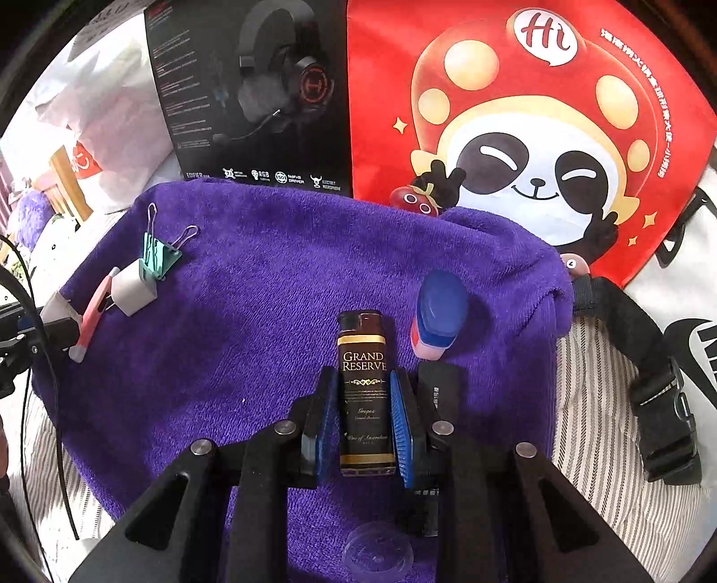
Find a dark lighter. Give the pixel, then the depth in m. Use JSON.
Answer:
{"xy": [364, 390], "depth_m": 0.115}

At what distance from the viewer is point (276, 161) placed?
0.196 metres

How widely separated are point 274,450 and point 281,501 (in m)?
0.016

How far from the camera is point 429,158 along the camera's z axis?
13.6cm

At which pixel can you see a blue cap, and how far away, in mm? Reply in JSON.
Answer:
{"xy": [440, 310], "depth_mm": 111}

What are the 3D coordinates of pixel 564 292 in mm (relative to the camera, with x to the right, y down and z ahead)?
(102, -6, 113)

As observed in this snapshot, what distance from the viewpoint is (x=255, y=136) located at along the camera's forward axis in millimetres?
180

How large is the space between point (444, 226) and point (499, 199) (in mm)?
39

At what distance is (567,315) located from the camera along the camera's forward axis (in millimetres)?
126

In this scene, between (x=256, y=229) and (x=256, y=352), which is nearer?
(x=256, y=352)

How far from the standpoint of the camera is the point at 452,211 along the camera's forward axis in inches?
5.82

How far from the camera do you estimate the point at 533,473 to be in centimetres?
5.3

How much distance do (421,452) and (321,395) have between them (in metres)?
0.043

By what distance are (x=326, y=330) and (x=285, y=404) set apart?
0.143 feet

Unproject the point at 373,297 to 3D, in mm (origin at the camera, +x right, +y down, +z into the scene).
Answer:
(5, -4, 154)

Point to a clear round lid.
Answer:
(377, 550)

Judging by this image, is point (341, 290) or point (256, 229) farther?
point (256, 229)

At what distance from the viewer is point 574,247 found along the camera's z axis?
5.43 inches

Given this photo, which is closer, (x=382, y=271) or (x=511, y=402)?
(x=511, y=402)

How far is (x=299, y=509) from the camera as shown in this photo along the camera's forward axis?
9.3 cm
